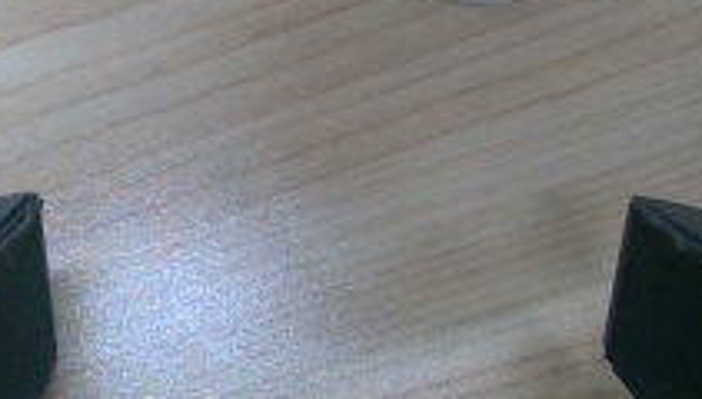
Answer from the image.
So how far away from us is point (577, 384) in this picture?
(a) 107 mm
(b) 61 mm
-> a
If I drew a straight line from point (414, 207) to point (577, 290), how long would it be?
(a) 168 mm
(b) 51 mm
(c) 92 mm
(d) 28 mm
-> d
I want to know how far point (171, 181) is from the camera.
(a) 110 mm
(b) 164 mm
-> a
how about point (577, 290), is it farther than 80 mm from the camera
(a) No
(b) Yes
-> b
